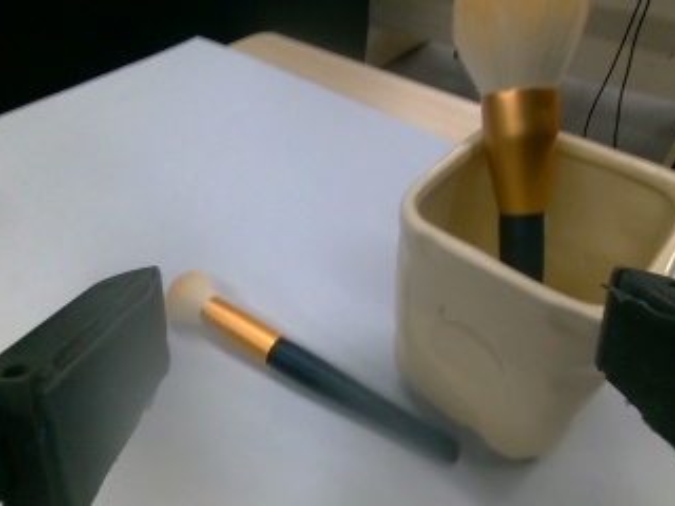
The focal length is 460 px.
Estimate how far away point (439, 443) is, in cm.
20.2
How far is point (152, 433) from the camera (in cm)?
21.9
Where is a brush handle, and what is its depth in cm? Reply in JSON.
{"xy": [294, 361], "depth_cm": 22.5}
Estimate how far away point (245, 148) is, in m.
0.386
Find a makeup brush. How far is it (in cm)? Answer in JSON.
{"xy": [517, 36], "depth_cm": 15.2}
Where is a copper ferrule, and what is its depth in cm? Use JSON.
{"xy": [519, 110], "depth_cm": 16.4}
